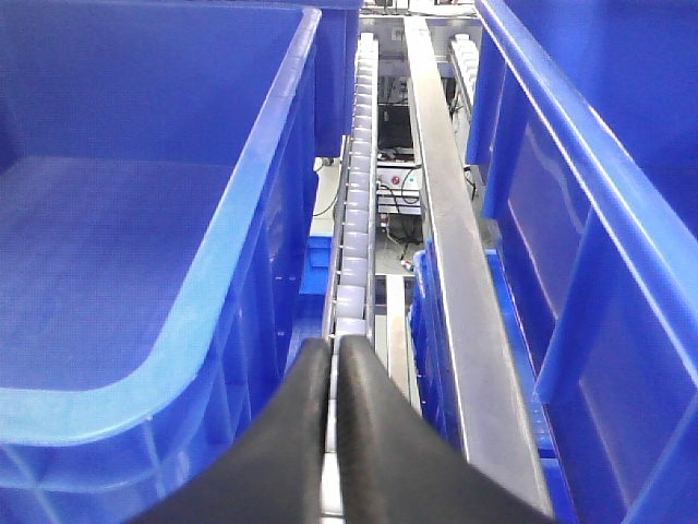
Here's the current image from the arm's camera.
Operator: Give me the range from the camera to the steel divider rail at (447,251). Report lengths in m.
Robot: Approx. 0.403 metres.
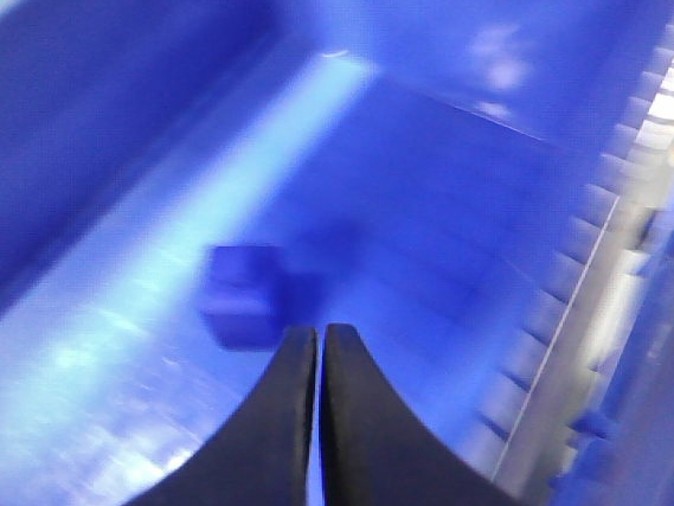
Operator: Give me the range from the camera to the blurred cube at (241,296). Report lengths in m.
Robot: Approx. 0.362 metres.
